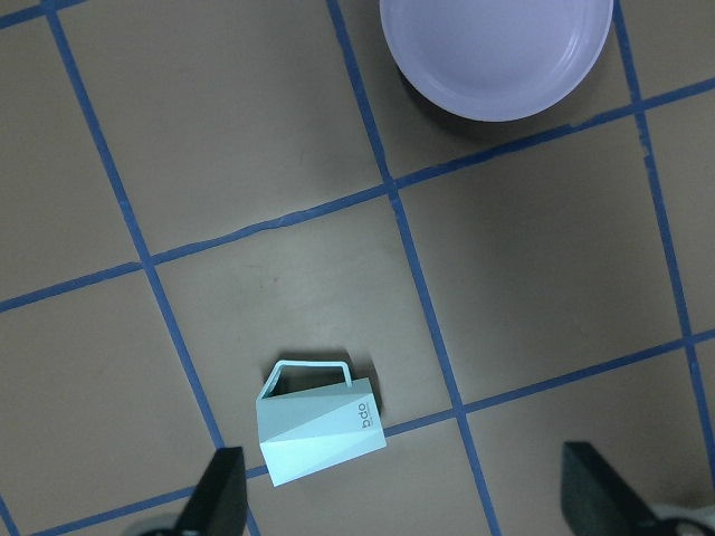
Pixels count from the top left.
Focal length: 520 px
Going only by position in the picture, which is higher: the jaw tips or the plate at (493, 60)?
The plate at (493, 60) is higher in the picture.
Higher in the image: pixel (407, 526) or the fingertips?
In the image, the fingertips appear higher than pixel (407, 526).
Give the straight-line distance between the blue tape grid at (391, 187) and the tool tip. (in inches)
The distance from the fingertips to the blue tape grid at (391, 187) is 14.0 inches.
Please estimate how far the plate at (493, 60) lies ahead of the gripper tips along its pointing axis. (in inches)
The plate lies ahead of the gripper tips, along the gripper axis, by 13.1 inches.
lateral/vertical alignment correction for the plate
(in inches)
Getting the TCP in line with the plate takes 4.1 inches right and 8.3 inches up.
